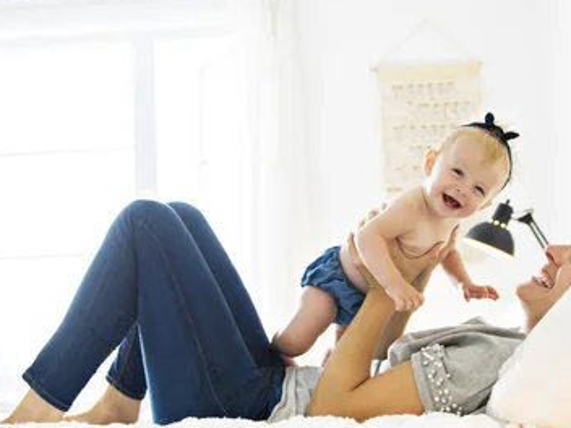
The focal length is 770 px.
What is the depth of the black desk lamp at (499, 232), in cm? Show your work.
Edge pixels: (464, 236), (546, 236)
Real span ≈ 24.8 cm
Span in pixels = 546 - 464 = 82 px
Depth = focal length * real span / span in pixels = 770 * 24.8 / 82 = 232.9 cm
